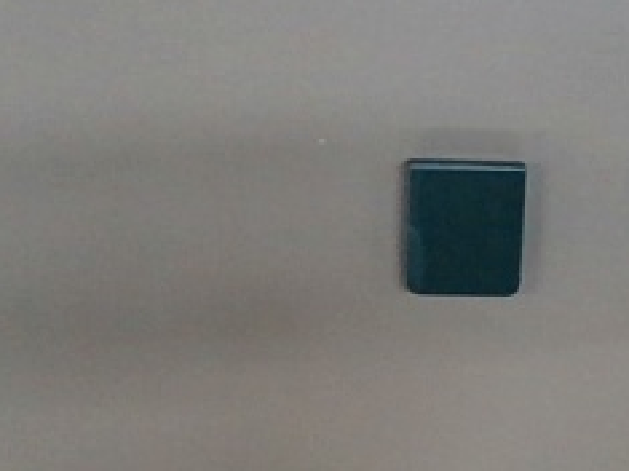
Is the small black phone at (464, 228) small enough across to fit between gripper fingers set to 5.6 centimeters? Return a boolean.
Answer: False
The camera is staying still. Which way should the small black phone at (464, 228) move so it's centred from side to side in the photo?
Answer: left
